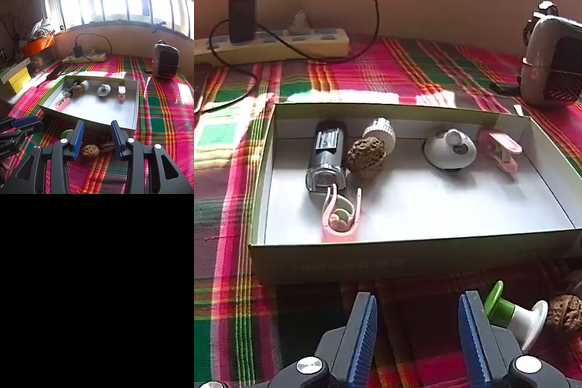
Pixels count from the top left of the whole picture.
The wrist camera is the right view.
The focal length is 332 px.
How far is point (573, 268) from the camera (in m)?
0.227
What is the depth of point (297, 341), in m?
0.155
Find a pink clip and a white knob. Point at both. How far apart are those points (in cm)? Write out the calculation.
Pink clip: pixel (501, 148), depth ≈ 28.5 cm
White knob: pixel (450, 148), depth ≈ 27.0 cm
Gap across the image ≈ 4.8 cm
Depth gap = 28.5 - 27.0 = 1.5 cm
Straight-line distance = √(gap across the image² + depth gap²) = √(4.8² + 1.5²) = 5.0 cm
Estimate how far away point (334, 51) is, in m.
0.409
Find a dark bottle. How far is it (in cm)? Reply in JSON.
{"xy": [326, 156], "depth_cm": 22.2}
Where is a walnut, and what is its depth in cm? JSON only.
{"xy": [366, 156], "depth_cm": 22.9}
